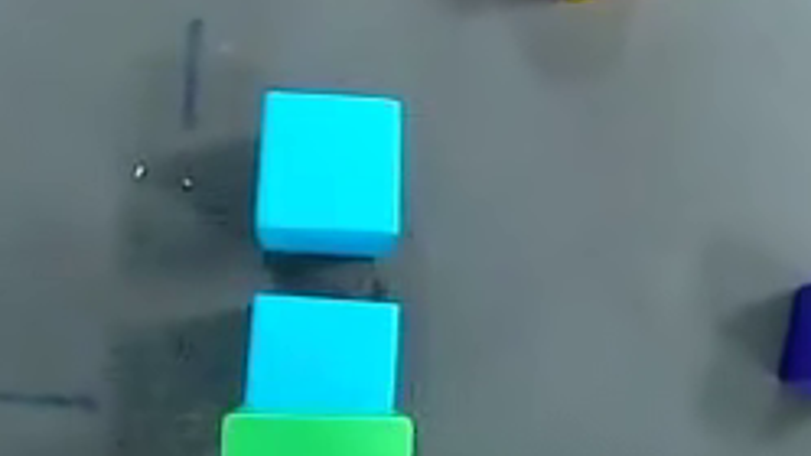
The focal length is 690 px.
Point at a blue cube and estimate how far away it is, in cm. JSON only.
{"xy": [327, 144], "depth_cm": 14.5}
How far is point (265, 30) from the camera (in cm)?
18.1
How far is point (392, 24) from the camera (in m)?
0.183
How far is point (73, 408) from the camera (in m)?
0.162
